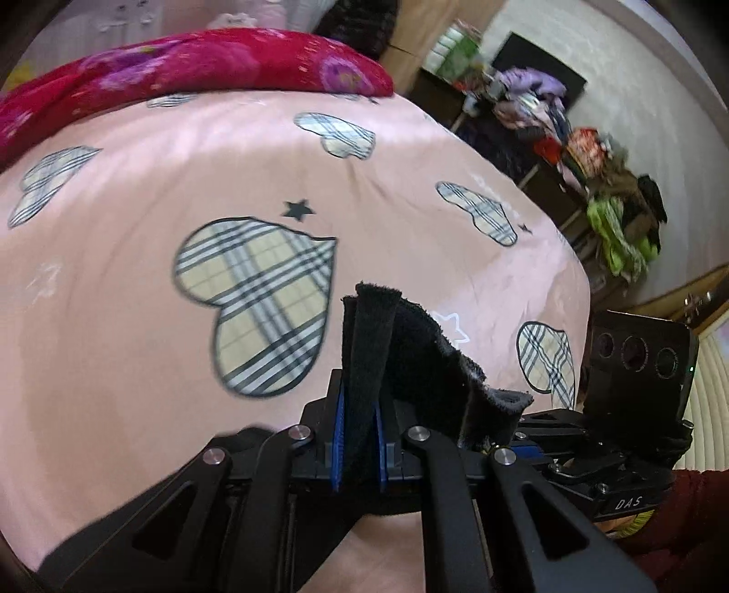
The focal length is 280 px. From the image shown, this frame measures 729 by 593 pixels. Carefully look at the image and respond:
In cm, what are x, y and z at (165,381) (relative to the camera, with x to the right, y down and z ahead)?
(-16.8, 6.5, 19.5)

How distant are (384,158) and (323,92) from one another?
362 mm

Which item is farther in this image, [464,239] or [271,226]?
[464,239]

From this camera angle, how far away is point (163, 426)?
176mm

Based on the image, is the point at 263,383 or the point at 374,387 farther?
the point at 263,383

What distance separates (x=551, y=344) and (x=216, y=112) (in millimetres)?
781

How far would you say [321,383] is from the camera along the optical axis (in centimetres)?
24.8

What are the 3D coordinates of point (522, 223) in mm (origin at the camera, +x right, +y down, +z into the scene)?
(418, -211, 611)

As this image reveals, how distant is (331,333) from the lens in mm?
279

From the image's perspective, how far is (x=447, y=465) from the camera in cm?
6.3

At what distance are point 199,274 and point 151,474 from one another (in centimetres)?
20.0

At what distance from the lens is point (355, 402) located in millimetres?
98

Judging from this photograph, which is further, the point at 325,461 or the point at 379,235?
the point at 379,235

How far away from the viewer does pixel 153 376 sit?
192 millimetres

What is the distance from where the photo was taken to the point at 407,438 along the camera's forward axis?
0.252 ft

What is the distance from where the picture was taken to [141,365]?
0.627 feet

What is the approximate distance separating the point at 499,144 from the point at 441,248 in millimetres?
1563

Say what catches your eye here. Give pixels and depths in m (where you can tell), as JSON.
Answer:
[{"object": "pink bed sheet", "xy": [137, 319], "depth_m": 0.207}, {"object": "red floral quilt", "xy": [182, 69]}]
